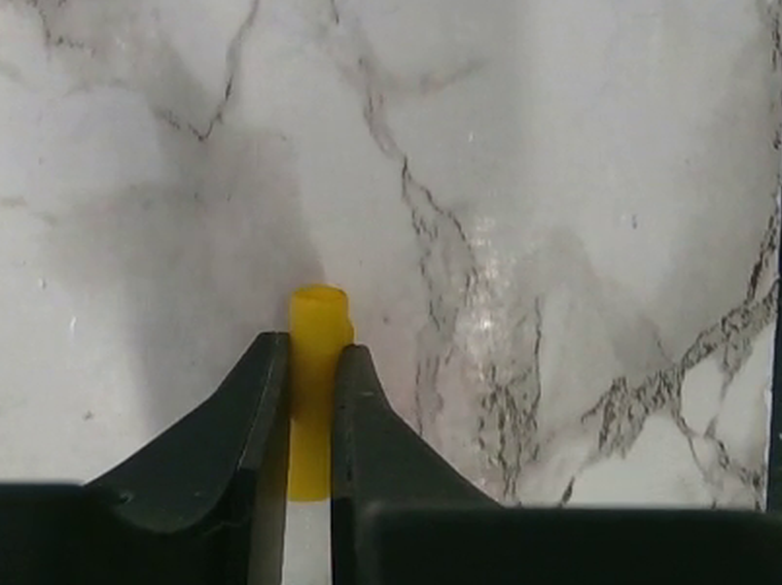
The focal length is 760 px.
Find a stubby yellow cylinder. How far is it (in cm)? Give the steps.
Position in the image: (319, 321)
Edge pixels: (320, 500), (322, 285)
Size in the image = √((322 - 320)² + (500 - 285)²) = 215 px
Actual size ≈ 4.2 cm
Depth = focal length × actual size / size in the image = 760 × 4.2 / 215 = 14.8 cm
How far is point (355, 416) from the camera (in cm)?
10.4
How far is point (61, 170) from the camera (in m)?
0.15
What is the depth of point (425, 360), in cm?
16.3
